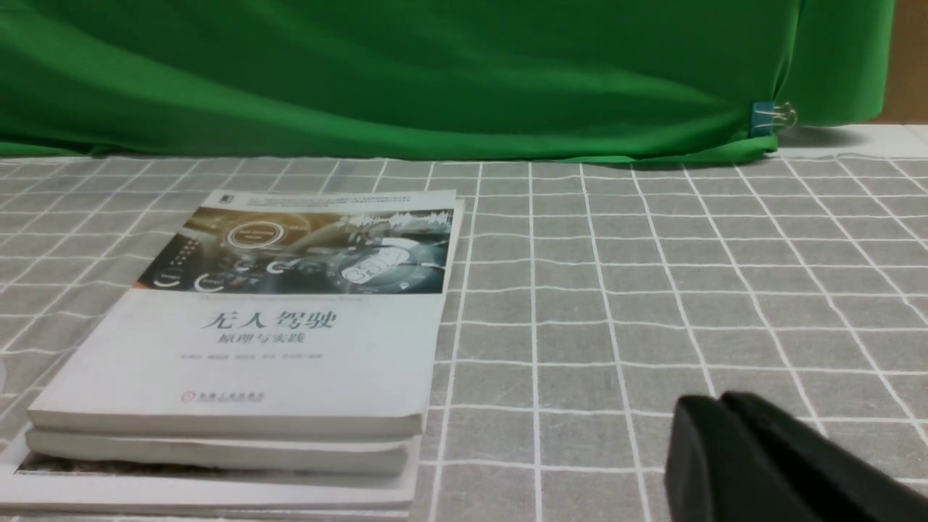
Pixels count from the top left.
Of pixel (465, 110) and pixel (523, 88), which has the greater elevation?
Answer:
pixel (523, 88)
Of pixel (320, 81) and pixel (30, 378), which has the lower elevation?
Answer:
pixel (30, 378)
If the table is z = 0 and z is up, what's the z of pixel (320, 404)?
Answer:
33 mm
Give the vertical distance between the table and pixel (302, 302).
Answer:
33 mm
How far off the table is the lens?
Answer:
257 mm
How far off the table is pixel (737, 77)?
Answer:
69 mm
